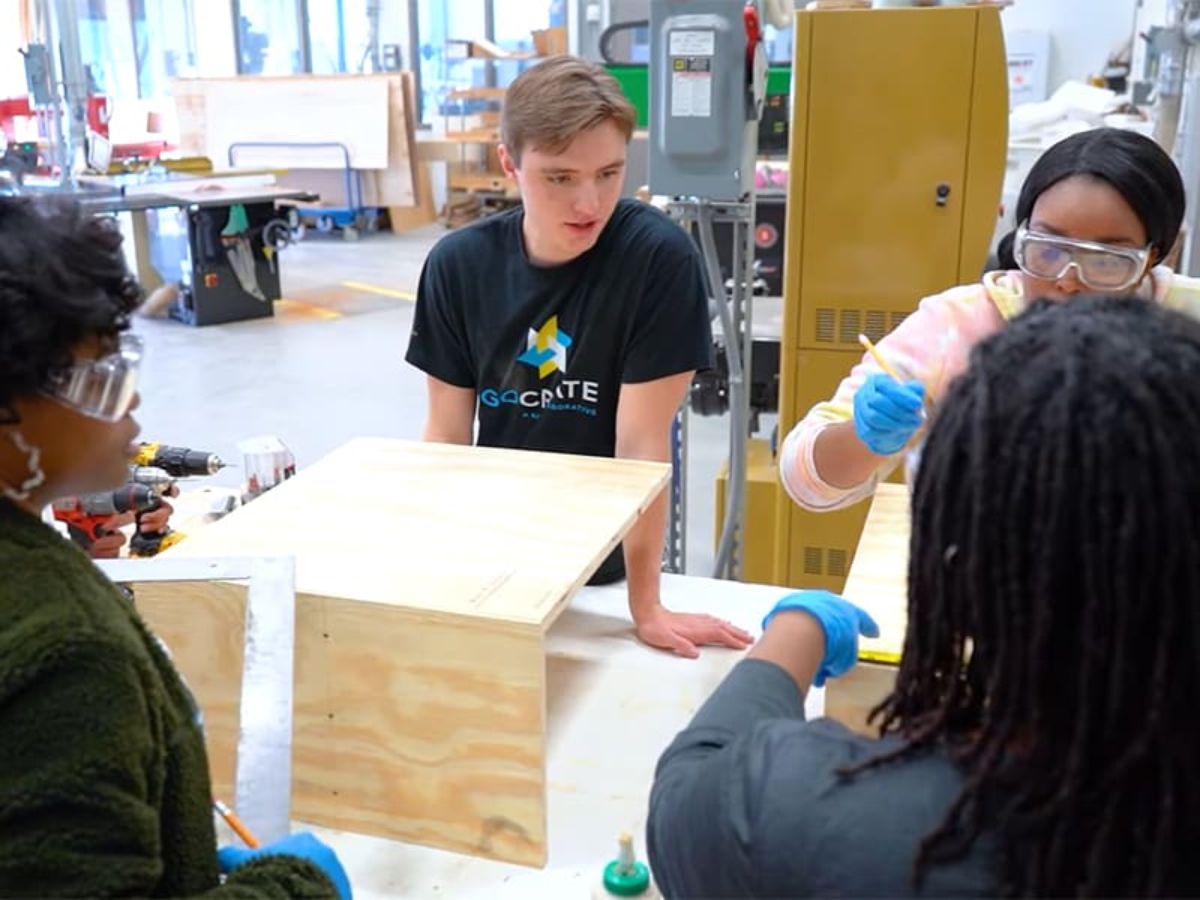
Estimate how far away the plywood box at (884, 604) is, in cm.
119.9
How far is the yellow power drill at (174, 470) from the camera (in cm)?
166.8
